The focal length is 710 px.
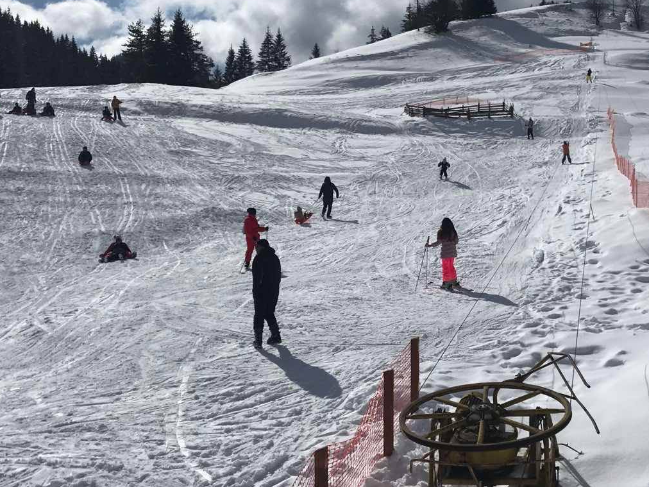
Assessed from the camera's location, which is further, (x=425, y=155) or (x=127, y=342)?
(x=425, y=155)

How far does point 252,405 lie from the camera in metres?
8.05

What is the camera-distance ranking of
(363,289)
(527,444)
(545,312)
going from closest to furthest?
(527,444) < (545,312) < (363,289)

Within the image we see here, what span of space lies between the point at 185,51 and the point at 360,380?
66.5 m

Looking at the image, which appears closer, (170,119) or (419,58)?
(170,119)

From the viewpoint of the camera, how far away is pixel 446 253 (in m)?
13.0

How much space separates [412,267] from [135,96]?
110ft

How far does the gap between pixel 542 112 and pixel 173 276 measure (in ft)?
96.4

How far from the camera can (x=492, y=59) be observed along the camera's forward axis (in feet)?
210

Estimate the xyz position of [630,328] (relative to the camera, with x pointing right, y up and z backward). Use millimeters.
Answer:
(3975, -1100, -9007)

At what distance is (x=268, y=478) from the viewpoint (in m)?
6.37

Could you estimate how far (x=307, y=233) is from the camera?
19820 millimetres

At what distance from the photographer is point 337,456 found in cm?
653

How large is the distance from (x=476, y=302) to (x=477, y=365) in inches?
126

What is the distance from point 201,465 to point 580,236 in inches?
405

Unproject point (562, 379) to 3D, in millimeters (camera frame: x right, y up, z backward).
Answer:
(2584, -1478, -7559)

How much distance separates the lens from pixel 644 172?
763 inches

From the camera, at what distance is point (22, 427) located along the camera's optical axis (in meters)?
7.63

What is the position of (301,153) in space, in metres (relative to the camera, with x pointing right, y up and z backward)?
(-0.99, 4.02, -31.64)

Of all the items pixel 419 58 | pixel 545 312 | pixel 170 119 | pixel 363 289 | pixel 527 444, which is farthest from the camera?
pixel 419 58

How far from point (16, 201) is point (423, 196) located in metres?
12.8

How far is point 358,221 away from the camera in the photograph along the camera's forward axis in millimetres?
20907

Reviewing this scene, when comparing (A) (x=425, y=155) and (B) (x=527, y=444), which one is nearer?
(B) (x=527, y=444)
